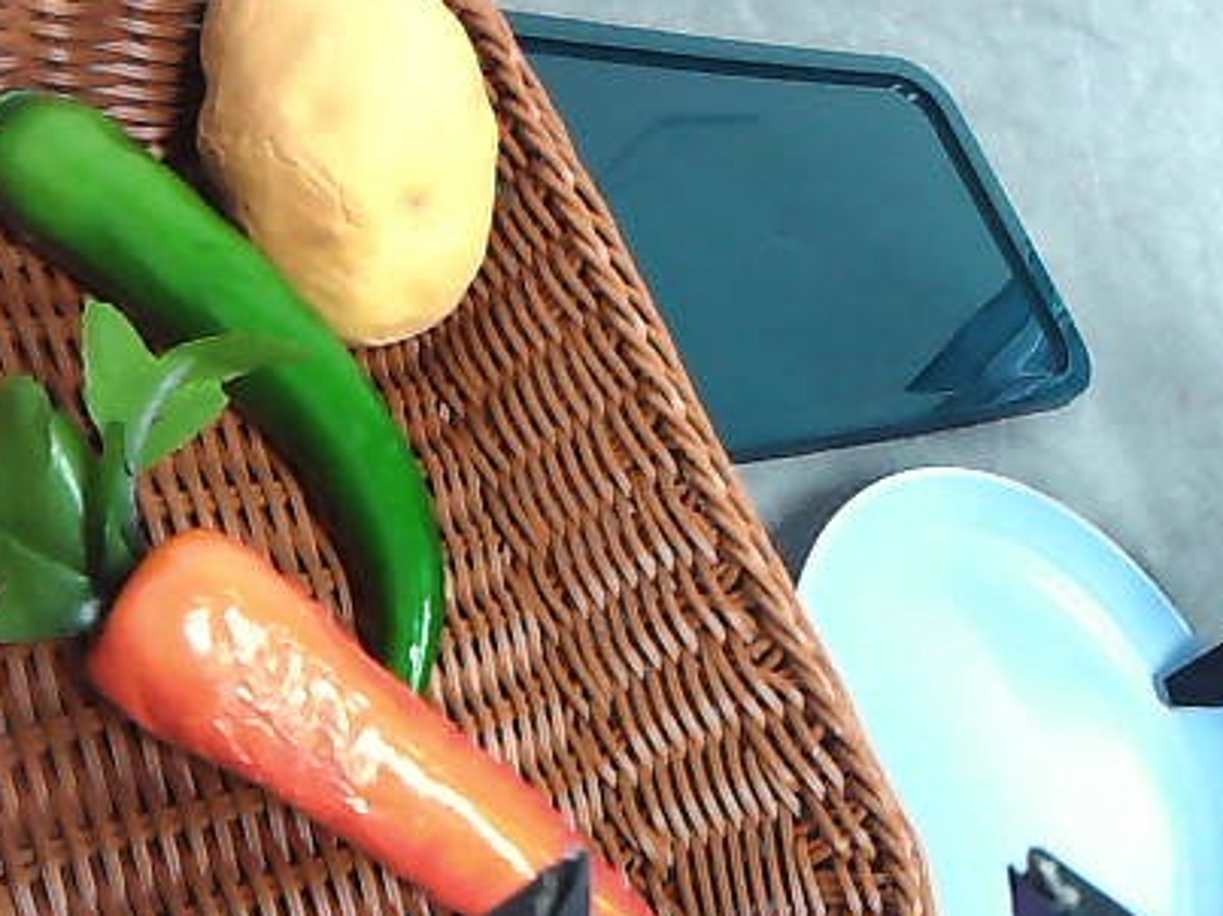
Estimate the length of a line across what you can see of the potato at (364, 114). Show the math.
True size ≈ 6.7 cm
Endpoints: (242, 224), (462, 28)
Apparent size = √((462 − 242)² + (224 − 28)²) = 295 px
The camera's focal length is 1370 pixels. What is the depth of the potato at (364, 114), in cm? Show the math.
Depth = focal length × true size ÷ apparent size = 1370 × 6.7 ÷ 295 = 31.1 cm
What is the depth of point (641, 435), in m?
0.333
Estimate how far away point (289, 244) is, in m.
0.307
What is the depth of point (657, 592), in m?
0.333
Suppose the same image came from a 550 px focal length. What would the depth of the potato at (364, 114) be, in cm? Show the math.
Depth = focal length × true size ÷ apparent size = 550 × 6.7 ÷ 295 = 12.5 cm
